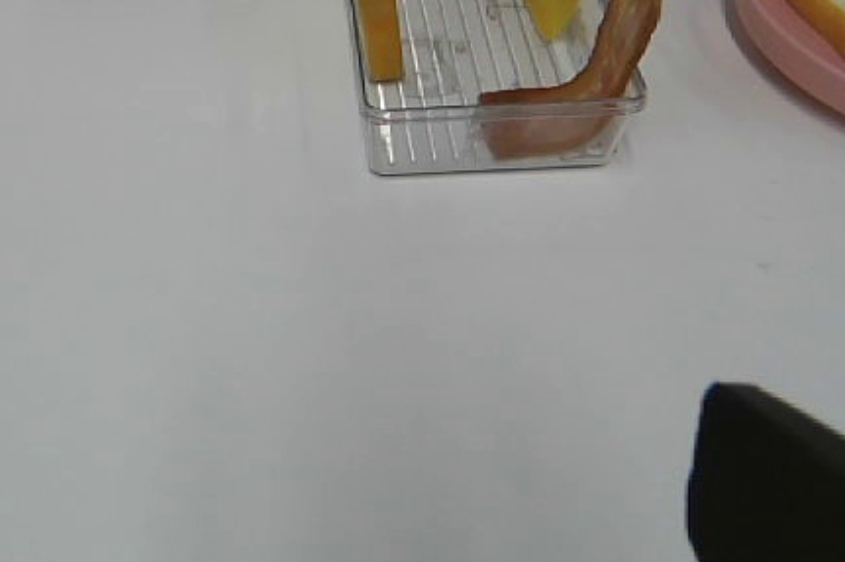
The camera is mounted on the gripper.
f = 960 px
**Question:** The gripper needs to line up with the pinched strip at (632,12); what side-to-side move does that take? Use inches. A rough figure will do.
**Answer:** 6 in right, approximately.

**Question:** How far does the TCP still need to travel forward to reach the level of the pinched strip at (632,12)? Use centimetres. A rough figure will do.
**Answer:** Close to 36 cm.

